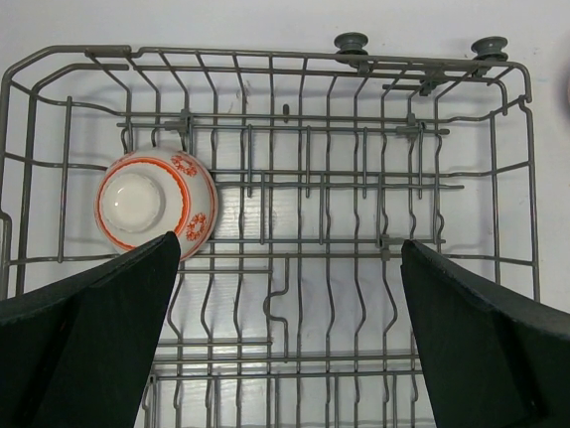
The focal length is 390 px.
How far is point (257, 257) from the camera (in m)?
0.388
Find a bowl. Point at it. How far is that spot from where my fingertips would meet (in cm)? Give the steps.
Where the fingertips would meet: pixel (288, 246), depth ≈ 14.9 cm
Bowl: pixel (157, 192), depth ≈ 31.7 cm
Forward = object depth - fingertip depth = 31.7 - 14.9 = 16.8 cm
Right of the fingertips ≈ -11.4 cm
Down from the fingertips ≈ -2.4 cm
Distance = √(forward² + right² + down²) = √(16.8² + (-11.4)² + (-2.4)²) = 20.4 cm
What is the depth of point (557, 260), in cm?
41.4
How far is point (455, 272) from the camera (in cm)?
10.6
